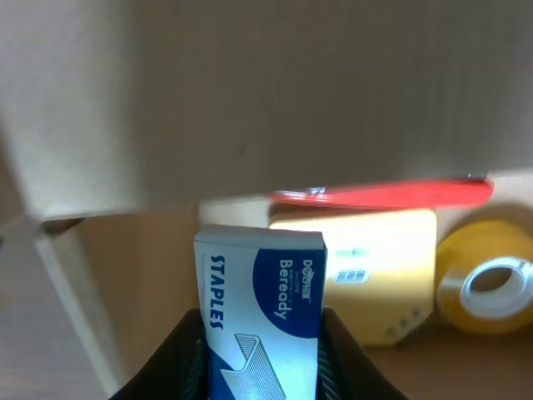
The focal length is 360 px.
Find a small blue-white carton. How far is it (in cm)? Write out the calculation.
Location: (259, 265)
Edge pixels: (201, 312), (320, 312)
Apparent size = 320 - 201 = 119 px
Real size ≈ 2.6 cm
Distance = focal length · real size / apparent size = 360 · 2.6 / 119 = 7.9 cm
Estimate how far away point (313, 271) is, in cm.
7.6
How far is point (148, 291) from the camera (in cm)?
12.9
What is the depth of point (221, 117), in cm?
7.1
